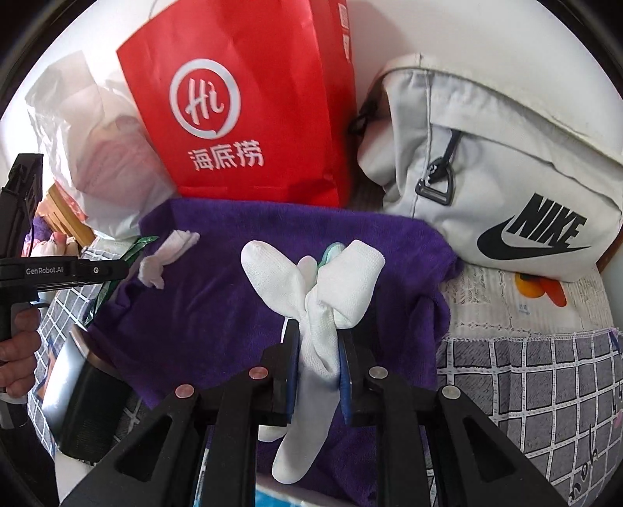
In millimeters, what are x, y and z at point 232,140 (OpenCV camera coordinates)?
(-79, -118, 194)

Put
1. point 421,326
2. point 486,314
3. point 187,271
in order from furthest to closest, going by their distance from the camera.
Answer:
point 187,271 > point 486,314 > point 421,326

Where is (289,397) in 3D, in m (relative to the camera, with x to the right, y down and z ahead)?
(-0.009, 0.042, 0.068)

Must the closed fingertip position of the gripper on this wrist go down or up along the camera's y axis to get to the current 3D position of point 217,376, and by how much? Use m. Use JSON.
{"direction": "down", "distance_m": 0.052}

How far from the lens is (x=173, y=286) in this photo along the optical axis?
22.8 centimetres

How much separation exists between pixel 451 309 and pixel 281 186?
19.6 cm

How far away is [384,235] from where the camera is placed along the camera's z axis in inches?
8.00

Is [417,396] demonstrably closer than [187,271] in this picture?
Yes

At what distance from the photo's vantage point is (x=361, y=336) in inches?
6.90

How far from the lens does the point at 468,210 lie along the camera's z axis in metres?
0.165

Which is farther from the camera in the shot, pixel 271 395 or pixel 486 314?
pixel 486 314

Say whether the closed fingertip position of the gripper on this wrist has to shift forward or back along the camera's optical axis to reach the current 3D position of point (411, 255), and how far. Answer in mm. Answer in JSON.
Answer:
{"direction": "forward", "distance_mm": 58}

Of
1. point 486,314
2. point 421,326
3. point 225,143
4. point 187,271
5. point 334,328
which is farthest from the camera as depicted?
point 187,271

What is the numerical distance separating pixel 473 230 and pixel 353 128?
0.155 metres

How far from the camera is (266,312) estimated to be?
7.76 inches

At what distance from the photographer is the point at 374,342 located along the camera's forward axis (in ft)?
0.561

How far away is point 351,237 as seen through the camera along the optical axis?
21.8cm

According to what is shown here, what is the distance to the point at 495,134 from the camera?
0.121 meters

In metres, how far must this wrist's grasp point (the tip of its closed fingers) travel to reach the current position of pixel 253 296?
0.099

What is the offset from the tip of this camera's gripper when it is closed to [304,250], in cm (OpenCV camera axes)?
(-1.3, -5.1, 10.2)

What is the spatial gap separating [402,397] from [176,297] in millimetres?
231

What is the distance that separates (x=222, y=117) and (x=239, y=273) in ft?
0.494

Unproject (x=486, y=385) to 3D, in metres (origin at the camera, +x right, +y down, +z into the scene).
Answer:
(0.130, 0.092, 0.132)

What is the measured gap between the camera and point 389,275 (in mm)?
199

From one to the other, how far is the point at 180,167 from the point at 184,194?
0.157 feet

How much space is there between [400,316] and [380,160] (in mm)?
138

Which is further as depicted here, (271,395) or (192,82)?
(192,82)
